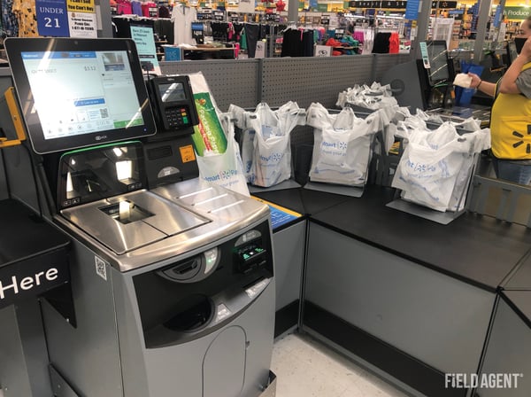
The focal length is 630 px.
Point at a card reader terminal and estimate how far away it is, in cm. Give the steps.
Position in the image: (173, 104)
Edges: (163, 76), (183, 133)
Span in pixels = √((183 − 163)² + (133 − 76)²) = 60 px
Actual span ≈ 17.0 cm
Depth = focal length × actual span ÷ span in pixels = 630 × 17.0 ÷ 60 = 178.5 cm
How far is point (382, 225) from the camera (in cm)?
206.5
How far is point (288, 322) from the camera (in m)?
2.245
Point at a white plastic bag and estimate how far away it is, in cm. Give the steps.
Position in the image: (223, 159)
Edges: (199, 72), (231, 190)
Span in pixels = √((231 − 199)² + (190 − 72)²) = 122 px
Actual span ≈ 40.0 cm
Depth = focal length × actual span ÷ span in pixels = 630 × 40.0 ÷ 122 = 206.6 cm
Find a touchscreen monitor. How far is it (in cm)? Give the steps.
Position in the image: (79, 91)
Edges: (11, 70), (151, 112)
Span in pixels = √((151 − 11)² + (112 − 70)²) = 146 px
Actual span ≈ 37.0 cm
Depth = focal length × actual span ÷ span in pixels = 630 × 37.0 ÷ 146 = 159.7 cm
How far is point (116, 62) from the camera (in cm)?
166.5
